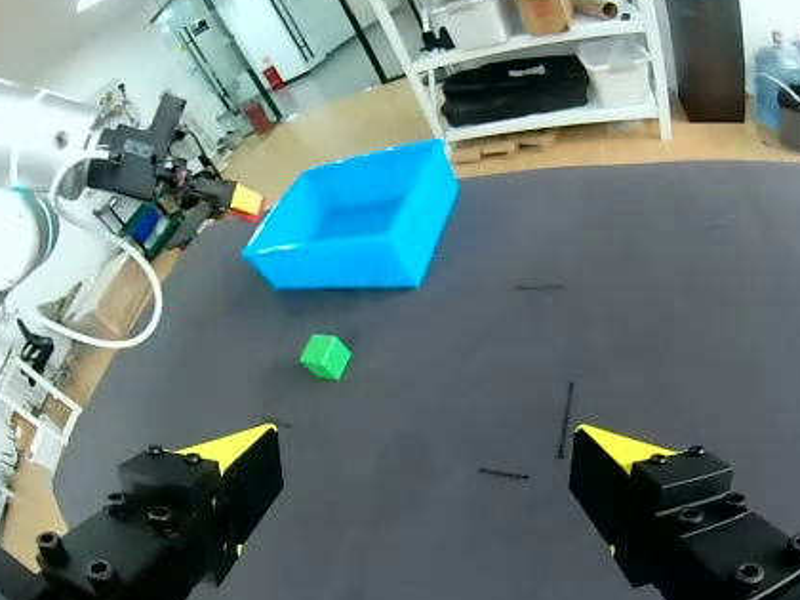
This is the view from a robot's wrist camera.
Please work out how wide the green cube is.
a. 2 in
b. 4 in
Answer: a
